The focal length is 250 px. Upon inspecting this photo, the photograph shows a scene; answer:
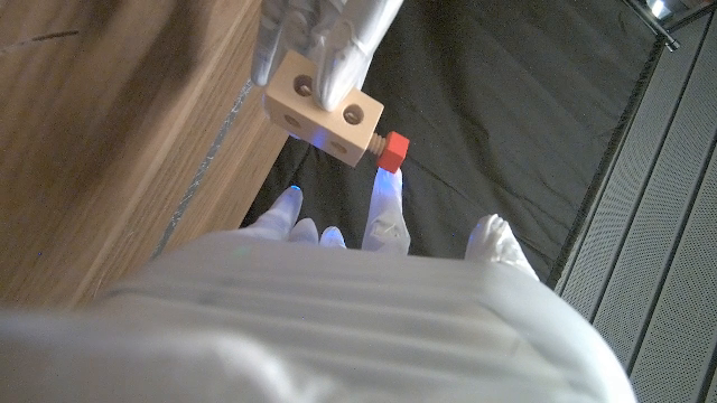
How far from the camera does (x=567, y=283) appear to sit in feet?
3.399

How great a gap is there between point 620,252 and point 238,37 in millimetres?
1537

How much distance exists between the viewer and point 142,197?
251mm

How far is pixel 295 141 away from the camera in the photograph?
59.1 centimetres

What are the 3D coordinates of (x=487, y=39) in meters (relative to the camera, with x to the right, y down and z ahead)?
(0.338, -0.427, 0.675)

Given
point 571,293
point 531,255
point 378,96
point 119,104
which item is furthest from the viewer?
point 571,293

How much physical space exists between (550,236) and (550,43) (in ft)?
1.676

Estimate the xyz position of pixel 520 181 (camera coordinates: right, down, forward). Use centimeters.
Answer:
(43.9, -7.2, 69.6)

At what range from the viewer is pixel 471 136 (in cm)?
66.9

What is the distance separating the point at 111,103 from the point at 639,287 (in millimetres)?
1701

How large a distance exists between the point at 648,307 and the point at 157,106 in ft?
5.547

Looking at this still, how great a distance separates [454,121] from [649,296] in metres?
1.216

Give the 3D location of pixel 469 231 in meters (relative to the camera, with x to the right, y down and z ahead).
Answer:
(0.285, 0.052, 0.665)

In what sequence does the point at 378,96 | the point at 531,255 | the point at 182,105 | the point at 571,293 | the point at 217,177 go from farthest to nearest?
the point at 571,293 > the point at 531,255 > the point at 378,96 > the point at 217,177 > the point at 182,105

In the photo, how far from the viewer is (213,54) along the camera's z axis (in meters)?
0.247

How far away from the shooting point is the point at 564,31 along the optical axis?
71.8 cm

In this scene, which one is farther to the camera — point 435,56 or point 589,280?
point 589,280

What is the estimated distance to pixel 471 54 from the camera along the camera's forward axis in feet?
2.189

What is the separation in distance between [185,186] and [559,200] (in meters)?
0.890

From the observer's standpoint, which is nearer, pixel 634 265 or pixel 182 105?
pixel 182 105

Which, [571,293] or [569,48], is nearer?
[569,48]

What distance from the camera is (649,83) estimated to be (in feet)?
2.606

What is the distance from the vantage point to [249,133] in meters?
0.397
